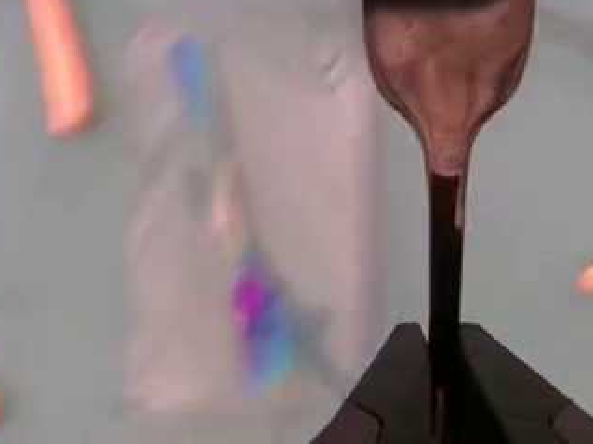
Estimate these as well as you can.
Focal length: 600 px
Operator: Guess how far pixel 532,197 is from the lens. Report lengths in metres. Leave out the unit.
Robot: 0.296
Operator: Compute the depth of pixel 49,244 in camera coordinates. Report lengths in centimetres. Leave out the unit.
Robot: 38.2
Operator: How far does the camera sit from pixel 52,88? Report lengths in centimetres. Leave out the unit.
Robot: 37.9
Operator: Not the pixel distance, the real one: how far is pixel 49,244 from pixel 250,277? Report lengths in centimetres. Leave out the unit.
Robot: 12.8
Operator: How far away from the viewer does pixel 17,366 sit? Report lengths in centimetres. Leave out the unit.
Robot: 38.0
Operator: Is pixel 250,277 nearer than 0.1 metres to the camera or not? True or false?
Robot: false
